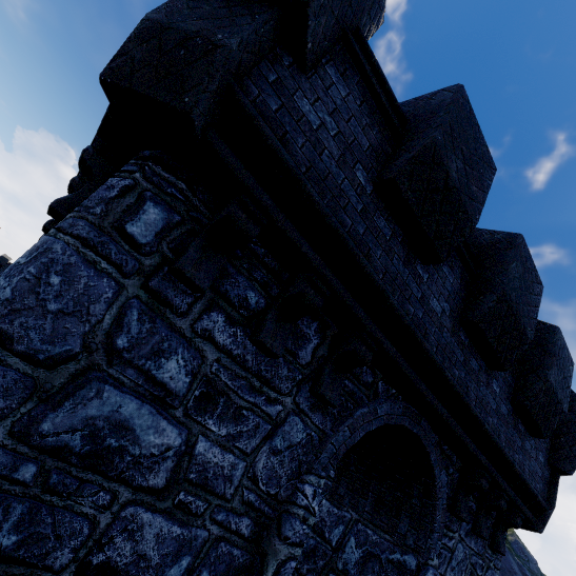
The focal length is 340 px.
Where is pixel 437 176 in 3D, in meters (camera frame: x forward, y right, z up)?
(3.80, 1.70, 1.26)

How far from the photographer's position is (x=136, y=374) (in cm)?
265

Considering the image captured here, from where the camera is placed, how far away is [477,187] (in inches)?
169

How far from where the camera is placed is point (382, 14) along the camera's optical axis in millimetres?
4322

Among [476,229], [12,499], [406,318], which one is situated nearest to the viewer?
[12,499]

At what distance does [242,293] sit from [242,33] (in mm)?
2112

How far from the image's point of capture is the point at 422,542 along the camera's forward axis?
16.8 feet

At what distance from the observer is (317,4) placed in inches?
111

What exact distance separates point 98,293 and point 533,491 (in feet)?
27.6

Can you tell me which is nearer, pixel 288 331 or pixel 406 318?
pixel 288 331

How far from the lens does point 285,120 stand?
305cm

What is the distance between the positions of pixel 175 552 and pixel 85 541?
2.41 ft

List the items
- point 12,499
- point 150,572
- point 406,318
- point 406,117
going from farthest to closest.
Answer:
point 406,117 → point 406,318 → point 150,572 → point 12,499

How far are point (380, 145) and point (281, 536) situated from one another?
428 centimetres

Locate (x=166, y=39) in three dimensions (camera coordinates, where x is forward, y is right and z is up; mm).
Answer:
(2646, -934, 1918)

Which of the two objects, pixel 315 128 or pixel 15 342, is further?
pixel 315 128

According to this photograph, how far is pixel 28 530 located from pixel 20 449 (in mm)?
537

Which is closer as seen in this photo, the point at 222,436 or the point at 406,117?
the point at 222,436

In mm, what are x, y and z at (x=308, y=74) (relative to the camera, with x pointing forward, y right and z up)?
(3226, 192, 2031)

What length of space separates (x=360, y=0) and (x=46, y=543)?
543cm

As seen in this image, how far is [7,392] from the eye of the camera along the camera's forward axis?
85.8 inches

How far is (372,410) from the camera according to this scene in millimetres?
4261

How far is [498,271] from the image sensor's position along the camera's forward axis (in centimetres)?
506
